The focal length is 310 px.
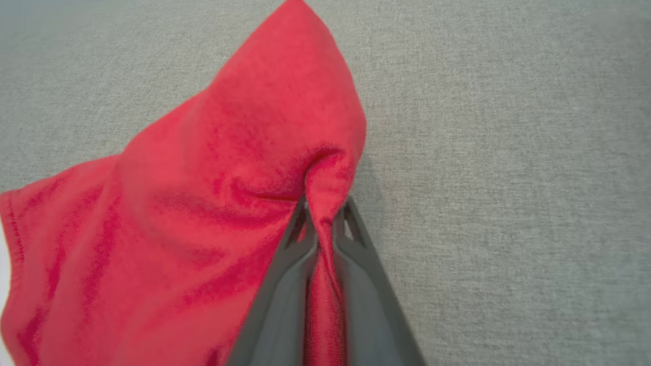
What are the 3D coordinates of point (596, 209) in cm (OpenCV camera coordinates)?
(11.9, 1.2, 13.7)

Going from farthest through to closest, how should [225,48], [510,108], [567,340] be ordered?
[225,48] > [510,108] > [567,340]

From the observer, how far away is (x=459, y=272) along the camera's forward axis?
5.22 inches

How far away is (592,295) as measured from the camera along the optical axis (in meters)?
0.12

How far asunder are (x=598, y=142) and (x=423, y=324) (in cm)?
12.3

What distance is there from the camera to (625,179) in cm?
14.2

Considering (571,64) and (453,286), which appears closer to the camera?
(453,286)

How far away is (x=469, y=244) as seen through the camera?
0.14 meters

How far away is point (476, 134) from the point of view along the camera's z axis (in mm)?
160

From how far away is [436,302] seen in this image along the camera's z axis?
0.423 feet

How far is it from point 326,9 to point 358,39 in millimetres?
44

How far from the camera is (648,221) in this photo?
132 mm

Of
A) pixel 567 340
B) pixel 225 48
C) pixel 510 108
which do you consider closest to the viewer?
pixel 567 340

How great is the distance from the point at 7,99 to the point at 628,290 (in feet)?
1.40

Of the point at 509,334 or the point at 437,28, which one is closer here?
the point at 509,334

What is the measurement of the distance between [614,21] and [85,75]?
1.239 ft

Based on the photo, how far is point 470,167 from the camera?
0.15 metres

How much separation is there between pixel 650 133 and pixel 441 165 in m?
0.10

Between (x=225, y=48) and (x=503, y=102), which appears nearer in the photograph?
(x=503, y=102)

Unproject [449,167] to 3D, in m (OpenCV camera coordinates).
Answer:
(0.060, -0.008, 0.154)

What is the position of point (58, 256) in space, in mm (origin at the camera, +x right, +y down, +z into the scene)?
(-122, 34, 133)

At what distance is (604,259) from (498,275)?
1.73 inches

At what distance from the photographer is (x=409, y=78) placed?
18.1cm
